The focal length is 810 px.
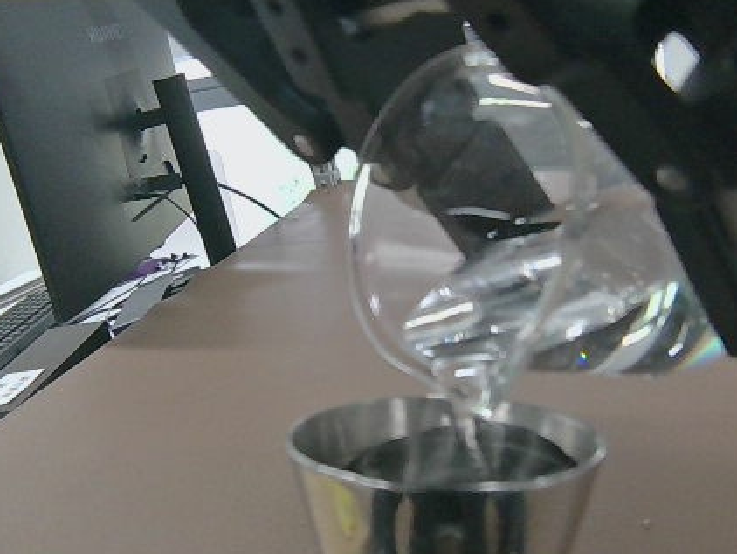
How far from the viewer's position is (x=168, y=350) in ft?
2.590

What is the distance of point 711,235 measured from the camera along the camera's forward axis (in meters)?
0.114

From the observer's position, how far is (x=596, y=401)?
53.5 cm

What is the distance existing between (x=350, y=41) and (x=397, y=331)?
62mm

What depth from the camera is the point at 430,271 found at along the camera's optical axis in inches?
6.42

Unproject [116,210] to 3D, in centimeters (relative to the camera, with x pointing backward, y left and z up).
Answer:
(-96.3, 29.8, 7.8)

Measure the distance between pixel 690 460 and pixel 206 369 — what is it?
0.421m

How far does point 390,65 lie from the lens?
14.0cm

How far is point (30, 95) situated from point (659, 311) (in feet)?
2.603

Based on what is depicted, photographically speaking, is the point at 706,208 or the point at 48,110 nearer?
the point at 706,208

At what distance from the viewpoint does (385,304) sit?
170 mm

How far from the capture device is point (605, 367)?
0.520 feet

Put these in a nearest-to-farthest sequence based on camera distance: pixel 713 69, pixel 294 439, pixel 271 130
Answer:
pixel 713 69, pixel 294 439, pixel 271 130

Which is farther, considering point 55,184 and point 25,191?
point 55,184

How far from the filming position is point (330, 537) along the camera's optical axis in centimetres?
11.9

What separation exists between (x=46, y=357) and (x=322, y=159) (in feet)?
2.843

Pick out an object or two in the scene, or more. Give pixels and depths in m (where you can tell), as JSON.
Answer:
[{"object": "steel cone-shaped jigger", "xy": [444, 544], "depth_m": 0.113}, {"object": "clear glass cup", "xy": [510, 247]}]

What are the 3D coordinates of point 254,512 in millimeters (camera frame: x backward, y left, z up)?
(-496, 70, -145)
